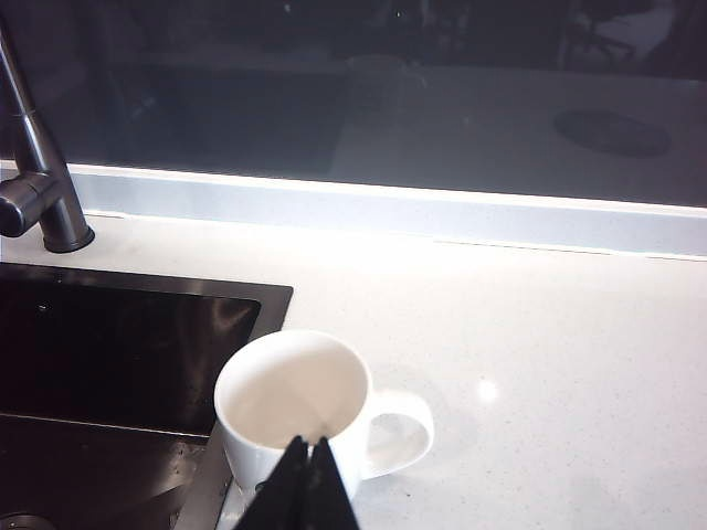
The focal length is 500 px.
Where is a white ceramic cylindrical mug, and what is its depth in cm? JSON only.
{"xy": [295, 381], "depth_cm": 31.8}
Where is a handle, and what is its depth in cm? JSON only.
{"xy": [389, 457], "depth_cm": 33.1}
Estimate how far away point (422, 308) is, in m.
0.469
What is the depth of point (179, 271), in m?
0.505
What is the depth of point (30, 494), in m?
0.314
